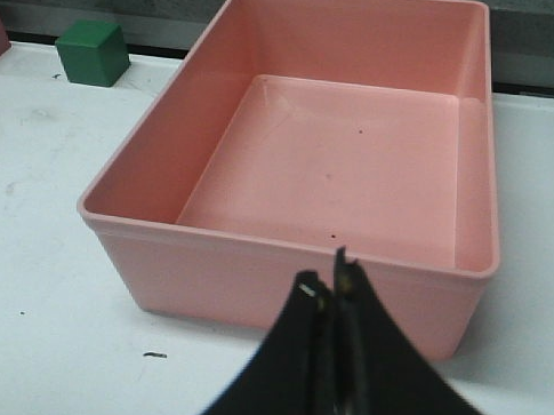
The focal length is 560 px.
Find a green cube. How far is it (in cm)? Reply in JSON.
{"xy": [91, 48], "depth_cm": 56.5}
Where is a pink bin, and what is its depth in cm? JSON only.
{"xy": [322, 120], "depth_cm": 54.3}
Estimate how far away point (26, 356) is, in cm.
36.8
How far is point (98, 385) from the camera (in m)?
0.353
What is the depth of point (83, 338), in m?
0.377
